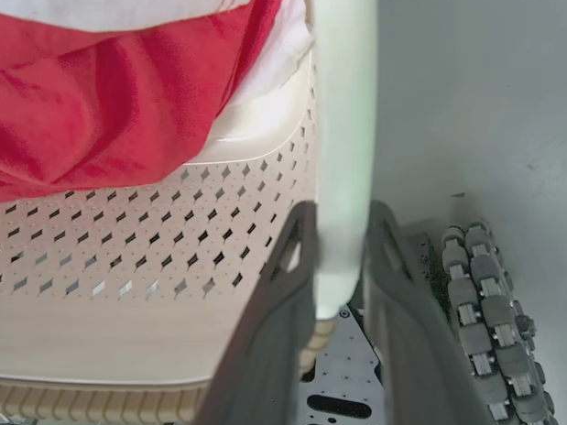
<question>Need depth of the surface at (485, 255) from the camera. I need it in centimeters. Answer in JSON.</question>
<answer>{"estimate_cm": 33.5}</answer>
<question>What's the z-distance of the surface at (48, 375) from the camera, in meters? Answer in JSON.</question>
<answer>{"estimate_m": 0.167}</answer>
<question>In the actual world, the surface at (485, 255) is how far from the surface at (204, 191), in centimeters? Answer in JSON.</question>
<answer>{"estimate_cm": 22.1}</answer>
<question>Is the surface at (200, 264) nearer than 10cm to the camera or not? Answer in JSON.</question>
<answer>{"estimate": false}</answer>
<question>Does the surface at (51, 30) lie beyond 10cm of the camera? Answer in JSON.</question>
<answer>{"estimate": true}</answer>
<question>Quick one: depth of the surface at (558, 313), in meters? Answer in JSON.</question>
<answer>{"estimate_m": 0.473}</answer>
